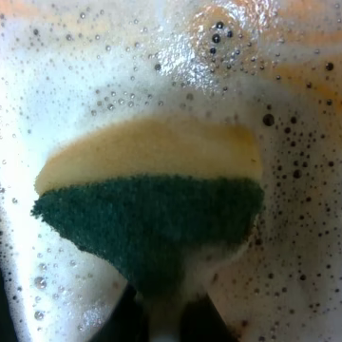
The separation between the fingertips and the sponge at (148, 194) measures 1.5 in.
